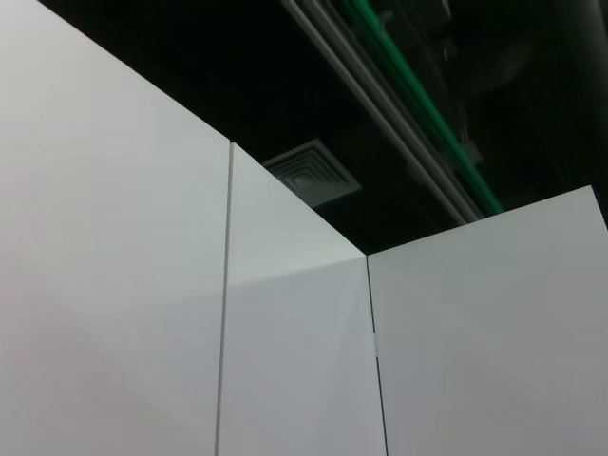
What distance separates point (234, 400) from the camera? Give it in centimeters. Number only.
64.2
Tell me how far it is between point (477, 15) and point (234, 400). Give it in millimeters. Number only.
2867
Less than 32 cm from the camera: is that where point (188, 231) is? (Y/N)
N.
